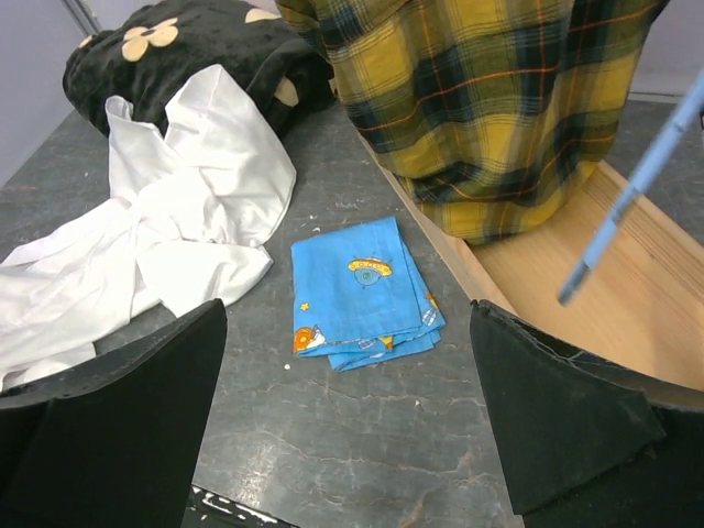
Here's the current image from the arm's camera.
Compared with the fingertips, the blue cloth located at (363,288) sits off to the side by 0.017 m right.
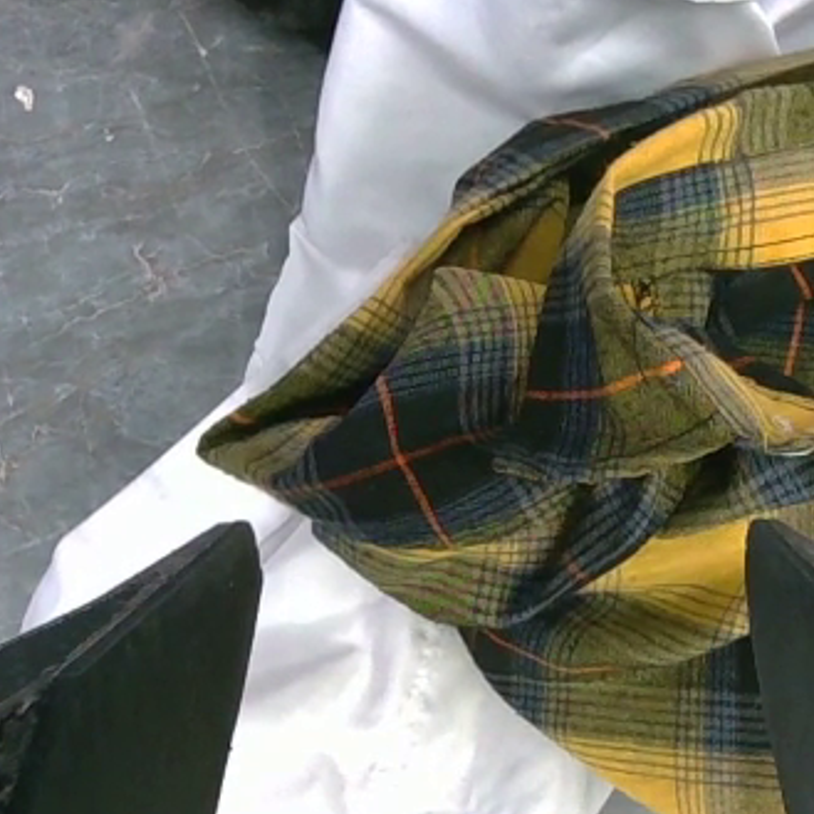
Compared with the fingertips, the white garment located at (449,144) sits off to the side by 0.019 m left.
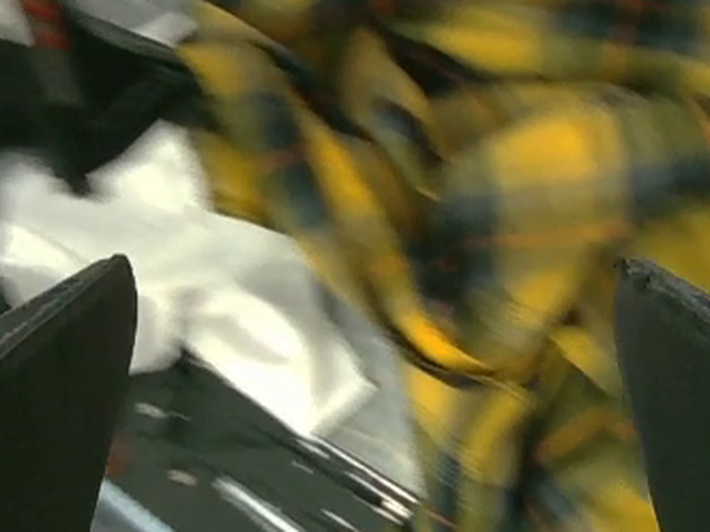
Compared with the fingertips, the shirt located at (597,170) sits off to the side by 0.091 m right.
